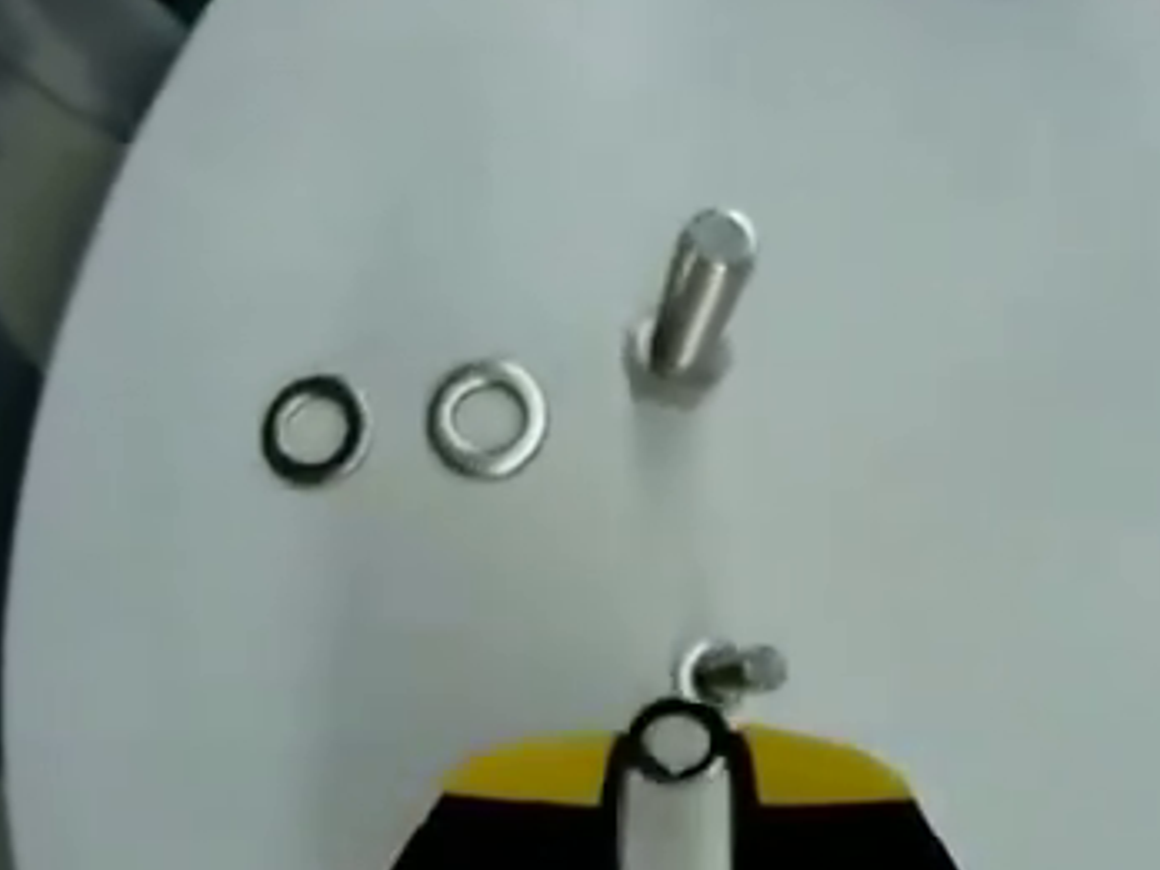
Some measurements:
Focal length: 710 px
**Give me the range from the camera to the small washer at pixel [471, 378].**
It's 21.0 cm away.

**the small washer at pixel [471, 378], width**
Maybe 3.5 cm.

